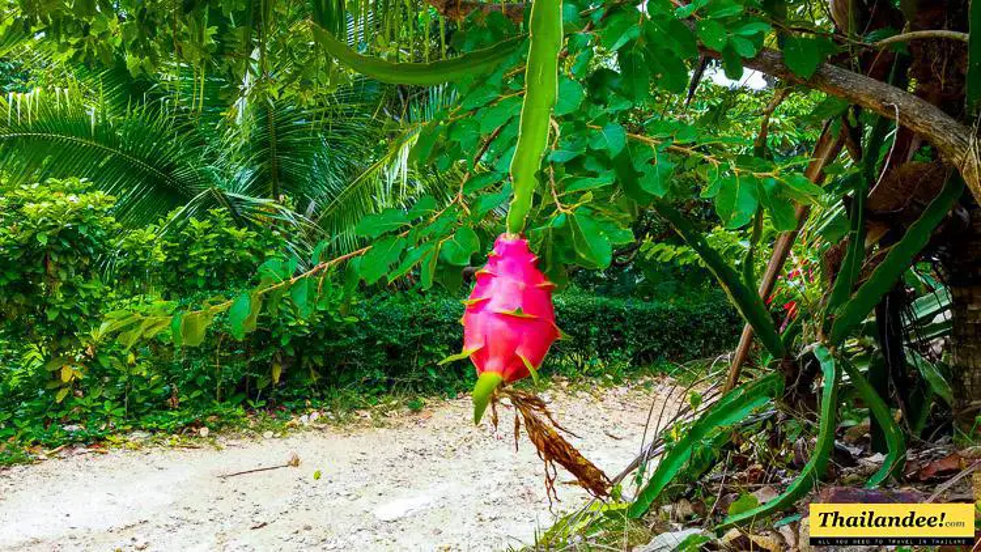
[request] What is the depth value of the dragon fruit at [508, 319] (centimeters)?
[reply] 86.9
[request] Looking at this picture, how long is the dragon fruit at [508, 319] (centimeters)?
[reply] 16.1
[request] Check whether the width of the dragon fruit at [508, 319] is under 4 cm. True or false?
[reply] False
